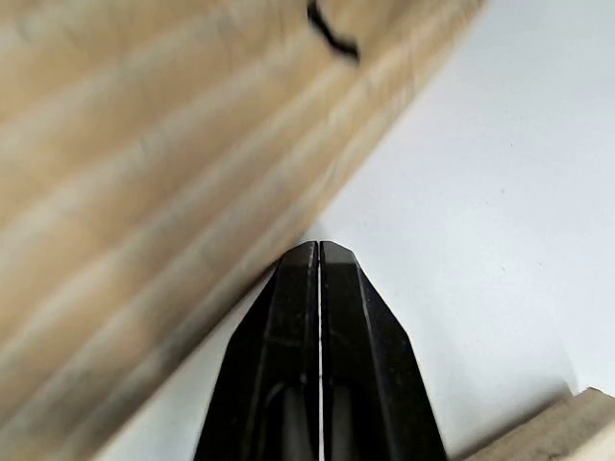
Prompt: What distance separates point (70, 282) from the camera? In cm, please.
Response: 6.3 cm

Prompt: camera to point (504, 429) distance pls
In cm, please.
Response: 10.4 cm

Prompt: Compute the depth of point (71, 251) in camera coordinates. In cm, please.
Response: 6.3 cm

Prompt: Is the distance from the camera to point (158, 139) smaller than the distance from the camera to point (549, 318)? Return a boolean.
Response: True

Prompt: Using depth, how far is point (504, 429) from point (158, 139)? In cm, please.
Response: 14.4 cm

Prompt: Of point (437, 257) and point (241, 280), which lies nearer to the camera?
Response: Point (241, 280)

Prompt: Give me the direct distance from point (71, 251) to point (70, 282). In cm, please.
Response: 0.7 cm

